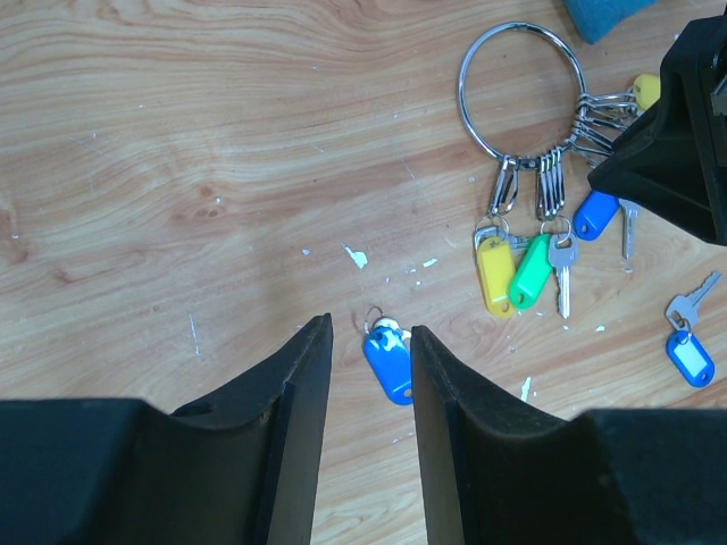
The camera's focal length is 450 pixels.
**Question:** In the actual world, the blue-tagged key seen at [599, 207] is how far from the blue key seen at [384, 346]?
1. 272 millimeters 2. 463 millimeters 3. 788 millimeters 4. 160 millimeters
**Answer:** 4

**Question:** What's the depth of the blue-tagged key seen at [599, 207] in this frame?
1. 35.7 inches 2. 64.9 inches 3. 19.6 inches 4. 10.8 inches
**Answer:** 4

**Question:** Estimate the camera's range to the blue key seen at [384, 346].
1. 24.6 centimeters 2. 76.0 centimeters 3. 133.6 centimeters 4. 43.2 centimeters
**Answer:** 1

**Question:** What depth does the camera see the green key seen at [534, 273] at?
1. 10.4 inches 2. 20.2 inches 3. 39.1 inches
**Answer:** 1

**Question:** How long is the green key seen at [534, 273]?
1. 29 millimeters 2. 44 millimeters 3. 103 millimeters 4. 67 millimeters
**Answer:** 2

